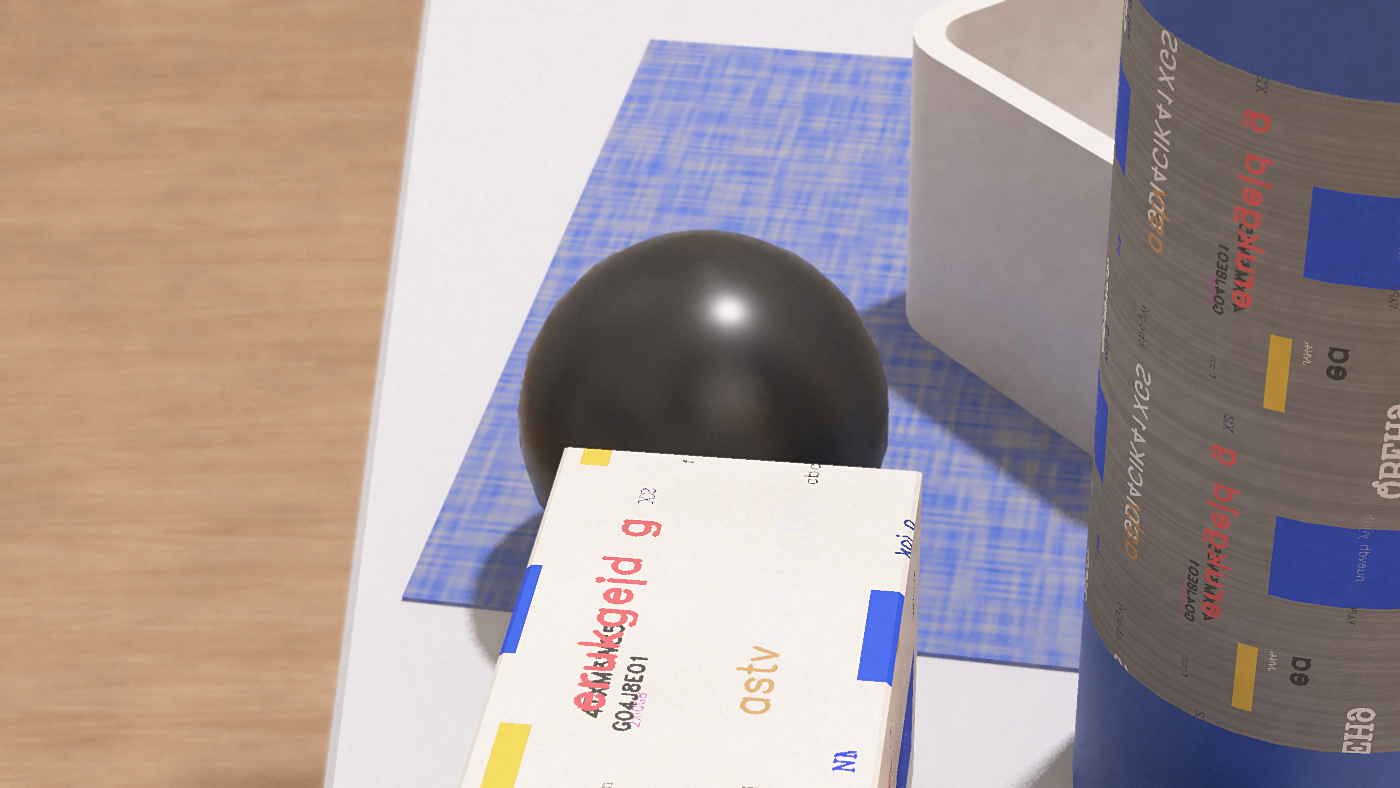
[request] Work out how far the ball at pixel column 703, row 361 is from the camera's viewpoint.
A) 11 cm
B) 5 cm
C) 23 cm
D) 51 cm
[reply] D)
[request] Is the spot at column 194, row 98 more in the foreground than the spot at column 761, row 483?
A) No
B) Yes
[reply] A)
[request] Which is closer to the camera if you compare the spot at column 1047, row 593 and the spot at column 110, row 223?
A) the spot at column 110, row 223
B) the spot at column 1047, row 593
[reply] B)
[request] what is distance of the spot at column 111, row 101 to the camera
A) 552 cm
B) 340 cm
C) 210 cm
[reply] C)
